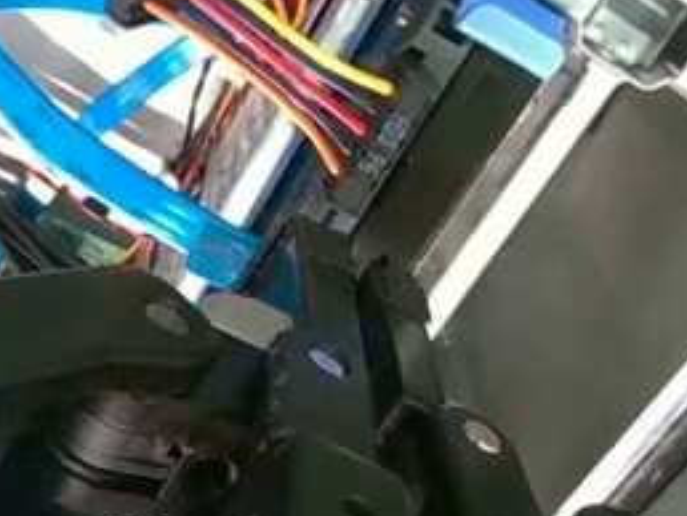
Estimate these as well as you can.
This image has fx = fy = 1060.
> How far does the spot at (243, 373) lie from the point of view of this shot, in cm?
approx. 12.2 centimetres
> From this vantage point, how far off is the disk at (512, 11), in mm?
approx. 160 millimetres
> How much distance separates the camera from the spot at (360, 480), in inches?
approx. 3.8 inches
